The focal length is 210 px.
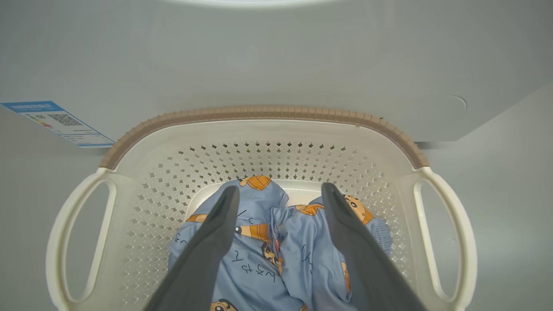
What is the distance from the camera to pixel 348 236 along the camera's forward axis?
3.00 inches

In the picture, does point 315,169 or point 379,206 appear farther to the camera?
point 315,169

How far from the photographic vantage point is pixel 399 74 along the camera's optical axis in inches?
7.37

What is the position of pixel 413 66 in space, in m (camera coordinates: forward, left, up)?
(0.177, -0.117, 0.087)

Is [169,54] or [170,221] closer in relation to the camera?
[169,54]

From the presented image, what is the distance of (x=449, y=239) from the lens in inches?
11.69

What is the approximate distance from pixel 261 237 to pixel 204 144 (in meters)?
0.119

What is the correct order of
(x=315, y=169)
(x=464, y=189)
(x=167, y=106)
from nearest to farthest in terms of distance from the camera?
1. (x=167, y=106)
2. (x=315, y=169)
3. (x=464, y=189)

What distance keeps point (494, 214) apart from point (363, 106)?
0.286 metres

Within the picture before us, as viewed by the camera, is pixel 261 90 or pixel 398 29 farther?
pixel 261 90

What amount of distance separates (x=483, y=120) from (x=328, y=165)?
0.214 metres

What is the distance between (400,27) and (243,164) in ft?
0.663

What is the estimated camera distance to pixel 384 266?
0.064 meters

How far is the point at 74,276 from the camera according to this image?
0.282 meters

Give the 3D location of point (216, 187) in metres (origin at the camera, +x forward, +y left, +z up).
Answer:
(0.284, 0.081, -0.027)

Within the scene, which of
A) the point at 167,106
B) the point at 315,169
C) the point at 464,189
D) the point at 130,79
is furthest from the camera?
the point at 464,189

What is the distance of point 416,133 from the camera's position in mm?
294

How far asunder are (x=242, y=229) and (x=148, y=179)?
111 millimetres

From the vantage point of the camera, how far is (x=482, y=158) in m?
0.343

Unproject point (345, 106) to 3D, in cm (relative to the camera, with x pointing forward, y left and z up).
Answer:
(23.2, -7.6, 6.7)

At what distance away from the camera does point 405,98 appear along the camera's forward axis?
0.219 m

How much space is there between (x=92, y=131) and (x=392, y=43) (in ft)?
1.162

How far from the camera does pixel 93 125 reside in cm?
25.7
